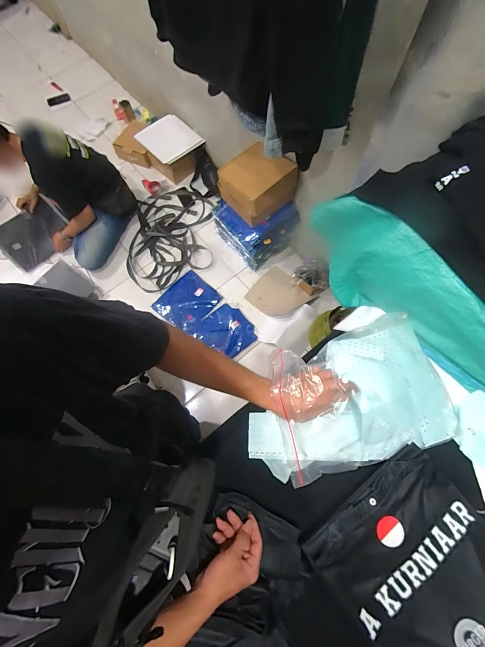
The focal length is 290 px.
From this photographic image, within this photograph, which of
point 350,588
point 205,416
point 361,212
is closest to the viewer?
point 350,588

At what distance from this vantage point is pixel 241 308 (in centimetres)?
151.6

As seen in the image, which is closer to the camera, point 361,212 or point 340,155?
point 361,212

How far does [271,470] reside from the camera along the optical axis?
1.888 feet

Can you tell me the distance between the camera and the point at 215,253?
168.7 cm

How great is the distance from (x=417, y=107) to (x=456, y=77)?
0.098 metres

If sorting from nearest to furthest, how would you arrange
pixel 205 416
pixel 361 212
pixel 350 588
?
pixel 350 588
pixel 361 212
pixel 205 416

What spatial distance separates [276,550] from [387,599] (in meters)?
0.196

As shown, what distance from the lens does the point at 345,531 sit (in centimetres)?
51.4

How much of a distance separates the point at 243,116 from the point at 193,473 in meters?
0.930

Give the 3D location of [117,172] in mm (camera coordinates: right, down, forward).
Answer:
(-645, -777, 1485)

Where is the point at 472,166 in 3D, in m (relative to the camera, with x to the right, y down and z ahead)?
(0.431, -0.295, 0.540)

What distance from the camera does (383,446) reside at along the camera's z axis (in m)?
0.557

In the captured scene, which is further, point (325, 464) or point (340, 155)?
point (340, 155)

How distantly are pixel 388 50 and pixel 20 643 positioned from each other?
1177 millimetres

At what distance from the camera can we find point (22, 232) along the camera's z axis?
1571 mm

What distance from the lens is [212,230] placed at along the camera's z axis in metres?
1.657

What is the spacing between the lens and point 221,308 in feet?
5.032

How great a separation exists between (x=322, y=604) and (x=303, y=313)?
3.641ft

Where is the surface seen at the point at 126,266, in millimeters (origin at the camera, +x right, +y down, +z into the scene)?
(-653, -320, 1627)

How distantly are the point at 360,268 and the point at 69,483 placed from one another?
0.631 metres

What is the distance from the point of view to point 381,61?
2.491ft

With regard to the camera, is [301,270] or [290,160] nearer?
[290,160]
